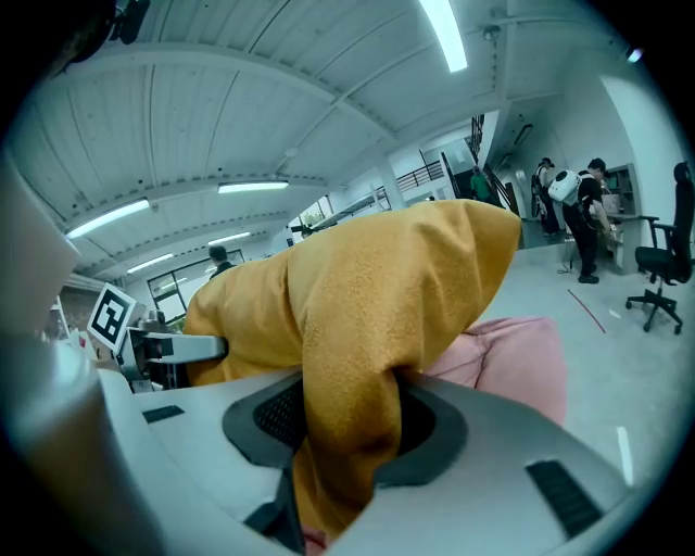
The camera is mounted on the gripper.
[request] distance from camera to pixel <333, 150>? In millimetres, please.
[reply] 2487
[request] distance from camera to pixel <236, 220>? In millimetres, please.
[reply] 3710
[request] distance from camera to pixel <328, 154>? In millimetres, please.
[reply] 2566
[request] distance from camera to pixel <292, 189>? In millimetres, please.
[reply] 3445
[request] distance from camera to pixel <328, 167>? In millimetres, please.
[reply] 3051
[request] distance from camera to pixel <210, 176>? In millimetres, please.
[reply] 1762
